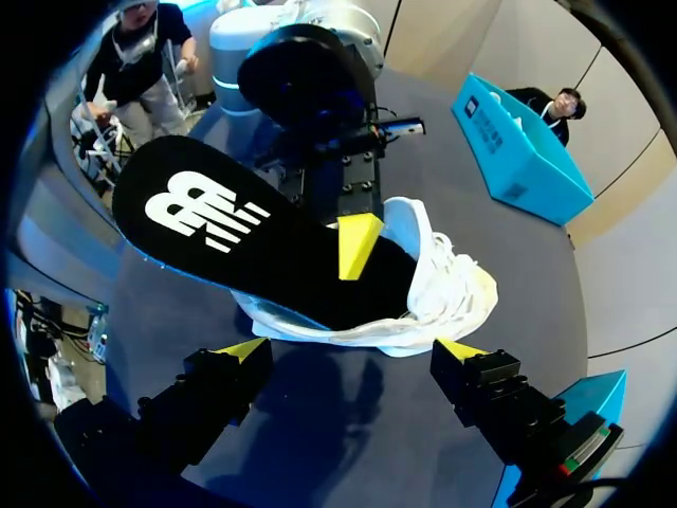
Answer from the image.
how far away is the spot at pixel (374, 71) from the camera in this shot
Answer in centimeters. The depth is 15.9cm.
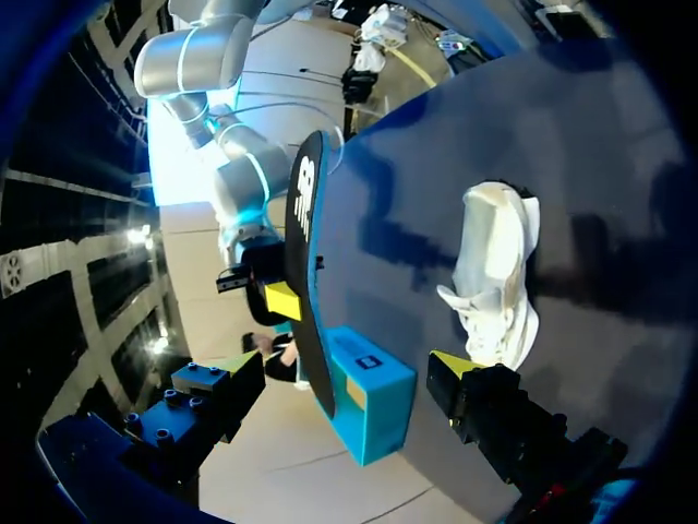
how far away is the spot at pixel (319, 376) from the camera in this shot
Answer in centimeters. The depth is 18.6cm.
